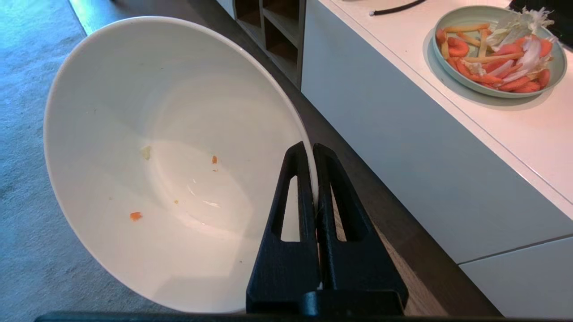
If I'm looking through this camera, how far away is pixel (450, 193)?
1. 35.1 inches 2. 20.1 inches 3. 11.5 inches
2. 20.1 inches
checking depth order, pixel (34, 90) or pixel (428, 119) nearer the camera?
1. pixel (34, 90) 2. pixel (428, 119)
2. pixel (428, 119)
Depth check: which is nearer the camera, pixel (455, 232) or pixel (288, 65)?
1. pixel (288, 65) 2. pixel (455, 232)
2. pixel (455, 232)
I wonder if pixel (498, 281) is further away from the camera than pixel (502, 142).
1. No 2. Yes
2. Yes
